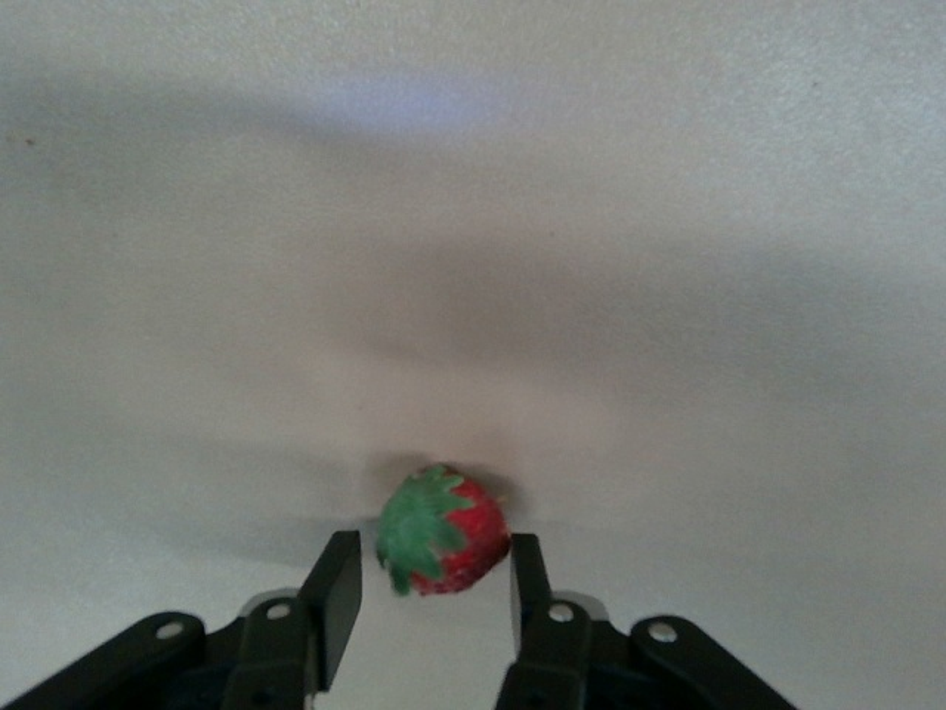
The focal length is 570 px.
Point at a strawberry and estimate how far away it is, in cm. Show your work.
Location: (445, 533)
Edges: (380, 561), (496, 503)
Apparent size = √((496 - 380)² + (561 - 503)²) = 130 px
True size ≈ 3.3 cm
Distance from the camera = focal length × true size / apparent size = 570 × 3.3 / 130 = 14.5 cm
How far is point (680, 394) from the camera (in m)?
0.15
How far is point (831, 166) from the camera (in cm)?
13.2
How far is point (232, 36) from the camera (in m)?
0.12
